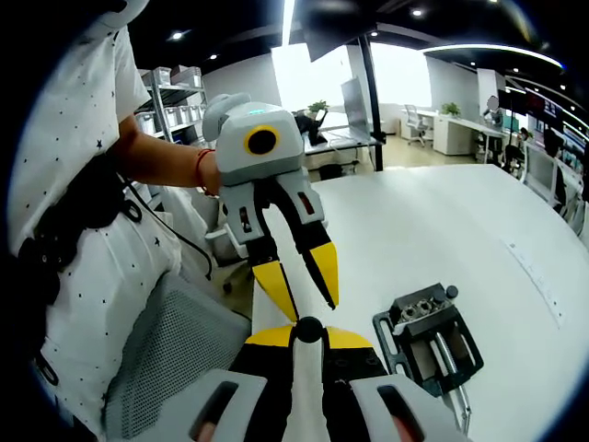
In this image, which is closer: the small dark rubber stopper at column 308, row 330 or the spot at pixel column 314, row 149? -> The small dark rubber stopper at column 308, row 330
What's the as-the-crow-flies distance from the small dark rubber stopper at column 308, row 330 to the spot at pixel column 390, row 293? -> 222 mm
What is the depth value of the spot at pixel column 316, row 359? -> 227 mm
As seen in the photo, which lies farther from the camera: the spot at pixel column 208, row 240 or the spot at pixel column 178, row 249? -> The spot at pixel column 208, row 240
